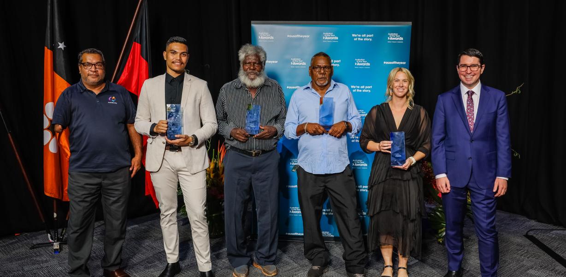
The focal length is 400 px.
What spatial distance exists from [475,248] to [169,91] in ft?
9.86

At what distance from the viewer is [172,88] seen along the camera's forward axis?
288 centimetres

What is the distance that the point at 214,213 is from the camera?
4109mm

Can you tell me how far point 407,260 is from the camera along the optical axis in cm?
306

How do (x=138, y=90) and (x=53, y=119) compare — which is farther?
(x=138, y=90)

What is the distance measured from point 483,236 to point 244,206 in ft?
5.67

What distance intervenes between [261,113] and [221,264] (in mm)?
1345

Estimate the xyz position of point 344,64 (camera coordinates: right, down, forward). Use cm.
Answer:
(57, -69, 377)

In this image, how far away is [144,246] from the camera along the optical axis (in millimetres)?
3879

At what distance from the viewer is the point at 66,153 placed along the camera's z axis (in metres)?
3.70

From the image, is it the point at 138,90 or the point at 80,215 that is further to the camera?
the point at 138,90

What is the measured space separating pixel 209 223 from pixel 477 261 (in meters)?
2.49

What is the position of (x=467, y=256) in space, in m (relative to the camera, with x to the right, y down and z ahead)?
(1.60, 1.02, 3.49)

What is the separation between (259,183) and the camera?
3098mm

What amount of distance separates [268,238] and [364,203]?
1197 millimetres

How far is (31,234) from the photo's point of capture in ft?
13.9

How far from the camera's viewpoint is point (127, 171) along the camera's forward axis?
3070mm

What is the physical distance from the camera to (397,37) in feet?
12.3

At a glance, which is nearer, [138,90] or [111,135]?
[111,135]

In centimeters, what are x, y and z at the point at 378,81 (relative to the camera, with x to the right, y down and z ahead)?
(90, -54, 379)

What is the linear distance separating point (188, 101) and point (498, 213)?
3938mm
